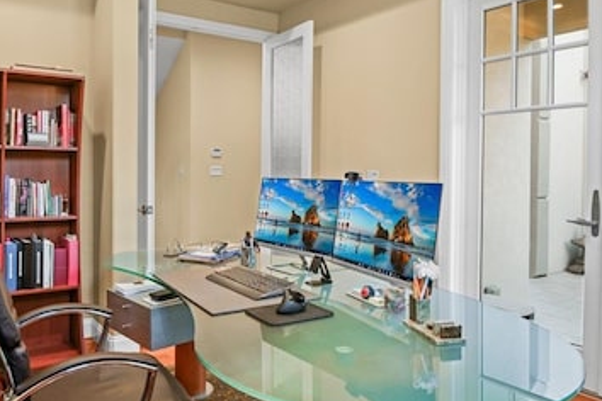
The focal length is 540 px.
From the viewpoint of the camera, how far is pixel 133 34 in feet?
10.9

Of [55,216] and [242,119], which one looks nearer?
[55,216]

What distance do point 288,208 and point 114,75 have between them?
165 centimetres

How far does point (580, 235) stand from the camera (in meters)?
2.95

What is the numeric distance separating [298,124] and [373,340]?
10.0ft

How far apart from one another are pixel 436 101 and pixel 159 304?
216cm

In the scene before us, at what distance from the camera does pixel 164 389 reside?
1723 millimetres

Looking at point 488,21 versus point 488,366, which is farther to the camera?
point 488,21

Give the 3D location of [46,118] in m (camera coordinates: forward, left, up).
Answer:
(3.17, 1.57, 0.51)

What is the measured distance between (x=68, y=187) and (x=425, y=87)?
2446mm

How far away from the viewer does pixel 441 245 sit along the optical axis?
11.5 ft

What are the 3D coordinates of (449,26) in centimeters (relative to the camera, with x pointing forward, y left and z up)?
(335, -91, 108)

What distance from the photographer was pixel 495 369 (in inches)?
50.8

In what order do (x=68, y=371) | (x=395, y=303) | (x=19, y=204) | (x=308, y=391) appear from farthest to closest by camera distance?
1. (x=19, y=204)
2. (x=395, y=303)
3. (x=68, y=371)
4. (x=308, y=391)

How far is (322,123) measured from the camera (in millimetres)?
4317

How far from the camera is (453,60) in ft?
11.0

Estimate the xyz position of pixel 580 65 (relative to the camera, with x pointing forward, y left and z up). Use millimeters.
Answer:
(2906, -1454, 714)

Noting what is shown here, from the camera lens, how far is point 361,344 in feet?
4.72

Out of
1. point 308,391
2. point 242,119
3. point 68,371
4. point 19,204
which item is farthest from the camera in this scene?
point 242,119

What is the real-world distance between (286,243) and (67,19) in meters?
2.38

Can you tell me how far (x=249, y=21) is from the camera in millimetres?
4618

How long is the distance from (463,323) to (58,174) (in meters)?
2.80
